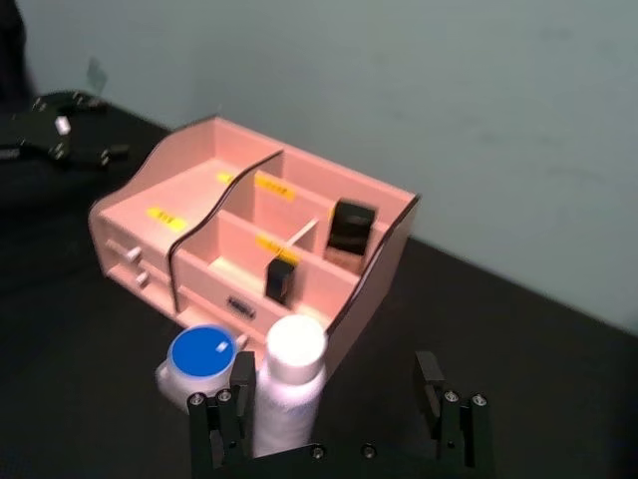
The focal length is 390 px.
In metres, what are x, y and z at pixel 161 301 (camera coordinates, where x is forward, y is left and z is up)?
(0.418, 0.165, -0.066)

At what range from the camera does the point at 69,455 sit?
29.7cm

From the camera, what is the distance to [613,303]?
49.2 centimetres

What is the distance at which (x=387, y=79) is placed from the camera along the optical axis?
1.646ft

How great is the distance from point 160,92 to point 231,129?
346 mm

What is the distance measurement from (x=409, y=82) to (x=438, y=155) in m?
0.100

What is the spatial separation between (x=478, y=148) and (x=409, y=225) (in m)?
0.167

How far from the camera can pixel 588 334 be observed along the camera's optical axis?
461 mm

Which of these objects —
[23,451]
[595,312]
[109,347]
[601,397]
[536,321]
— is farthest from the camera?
[595,312]

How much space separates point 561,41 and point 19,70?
1091 mm

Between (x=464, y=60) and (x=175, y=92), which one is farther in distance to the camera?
(x=175, y=92)

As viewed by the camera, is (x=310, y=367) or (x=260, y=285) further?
(x=260, y=285)

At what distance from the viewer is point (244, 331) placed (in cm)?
36.1

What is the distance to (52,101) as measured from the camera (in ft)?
1.442

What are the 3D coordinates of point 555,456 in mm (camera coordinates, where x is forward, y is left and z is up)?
(344, -211, -192)

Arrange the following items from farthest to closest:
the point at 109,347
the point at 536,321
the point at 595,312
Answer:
the point at 595,312
the point at 536,321
the point at 109,347

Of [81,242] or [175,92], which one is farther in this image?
[175,92]

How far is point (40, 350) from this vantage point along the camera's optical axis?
0.360m

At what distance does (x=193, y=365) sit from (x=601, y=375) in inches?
16.62

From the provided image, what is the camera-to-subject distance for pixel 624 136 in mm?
403

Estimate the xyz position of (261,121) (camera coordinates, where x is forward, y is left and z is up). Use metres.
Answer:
(0.642, 0.090, 0.194)

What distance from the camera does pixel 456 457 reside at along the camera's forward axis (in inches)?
4.52

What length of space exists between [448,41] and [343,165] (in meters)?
0.221
